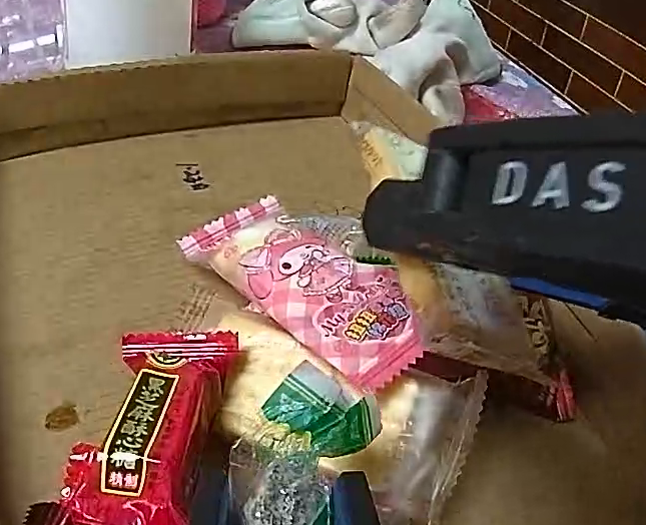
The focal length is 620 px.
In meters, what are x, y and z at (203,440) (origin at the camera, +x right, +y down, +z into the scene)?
(-0.030, 0.045, 0.150)

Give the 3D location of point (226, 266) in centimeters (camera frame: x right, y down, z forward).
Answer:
(-3.1, 0.1, 19.6)

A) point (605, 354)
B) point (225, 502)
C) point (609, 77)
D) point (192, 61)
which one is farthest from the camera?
point (609, 77)

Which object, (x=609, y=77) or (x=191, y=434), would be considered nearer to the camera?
(x=191, y=434)

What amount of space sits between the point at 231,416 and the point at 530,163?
0.377 ft

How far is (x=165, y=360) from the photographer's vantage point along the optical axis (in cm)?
15.8

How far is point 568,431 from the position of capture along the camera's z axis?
195mm

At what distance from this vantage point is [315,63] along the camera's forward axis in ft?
1.016

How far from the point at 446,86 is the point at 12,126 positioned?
0.242 m

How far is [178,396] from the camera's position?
0.147 meters

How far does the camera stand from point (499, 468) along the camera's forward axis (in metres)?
0.180

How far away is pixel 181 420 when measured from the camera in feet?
0.460

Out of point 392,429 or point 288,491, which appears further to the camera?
point 392,429

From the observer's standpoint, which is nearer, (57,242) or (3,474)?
(3,474)

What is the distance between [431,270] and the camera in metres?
0.148

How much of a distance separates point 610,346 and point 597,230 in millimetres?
152

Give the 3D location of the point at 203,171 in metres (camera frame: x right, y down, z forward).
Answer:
(-0.053, -0.041, 0.273)

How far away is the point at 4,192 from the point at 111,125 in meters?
0.062

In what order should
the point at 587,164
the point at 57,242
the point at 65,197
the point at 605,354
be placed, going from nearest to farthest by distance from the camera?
the point at 587,164, the point at 605,354, the point at 57,242, the point at 65,197

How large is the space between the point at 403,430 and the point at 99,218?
0.500ft

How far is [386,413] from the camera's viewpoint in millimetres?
158

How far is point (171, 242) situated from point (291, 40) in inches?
8.59

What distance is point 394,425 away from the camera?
156 millimetres
